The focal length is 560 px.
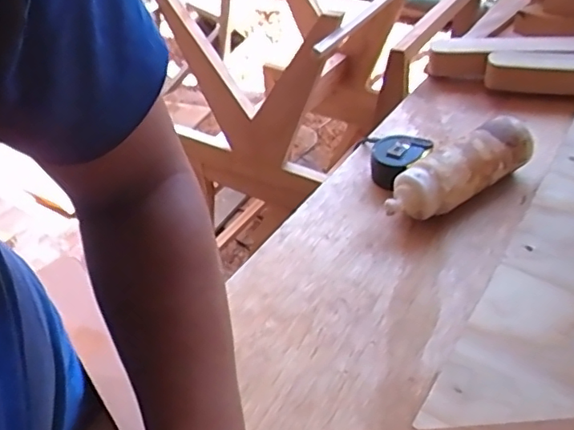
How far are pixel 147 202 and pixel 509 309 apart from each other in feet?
1.166

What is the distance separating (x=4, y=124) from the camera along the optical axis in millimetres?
248

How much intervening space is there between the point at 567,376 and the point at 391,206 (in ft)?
0.761

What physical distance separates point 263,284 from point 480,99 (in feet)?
1.538

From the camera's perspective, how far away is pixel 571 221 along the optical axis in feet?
1.939

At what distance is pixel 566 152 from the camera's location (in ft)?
2.207

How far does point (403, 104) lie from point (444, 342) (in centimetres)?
43.4

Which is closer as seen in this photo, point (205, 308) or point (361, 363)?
point (205, 308)

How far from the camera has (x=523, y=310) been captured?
514mm

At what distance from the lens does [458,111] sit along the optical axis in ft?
2.665

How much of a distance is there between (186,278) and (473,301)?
0.312 meters

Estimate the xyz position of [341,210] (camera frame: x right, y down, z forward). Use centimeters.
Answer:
(6.4, -0.6, 65.9)

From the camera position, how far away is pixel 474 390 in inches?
17.93

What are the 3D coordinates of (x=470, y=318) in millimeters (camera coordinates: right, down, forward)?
(168, 95, 516)

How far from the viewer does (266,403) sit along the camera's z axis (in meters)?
0.480

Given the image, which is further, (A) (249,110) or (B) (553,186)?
(A) (249,110)

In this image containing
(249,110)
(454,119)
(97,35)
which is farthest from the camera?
(249,110)

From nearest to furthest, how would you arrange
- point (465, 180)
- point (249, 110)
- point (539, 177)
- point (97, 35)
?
1. point (97, 35)
2. point (465, 180)
3. point (539, 177)
4. point (249, 110)

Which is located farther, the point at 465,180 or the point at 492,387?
the point at 465,180

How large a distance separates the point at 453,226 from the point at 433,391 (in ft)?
0.748

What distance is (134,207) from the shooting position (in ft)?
1.058

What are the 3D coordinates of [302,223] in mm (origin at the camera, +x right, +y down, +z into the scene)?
(18, 10, 653)

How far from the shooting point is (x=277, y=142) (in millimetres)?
1301
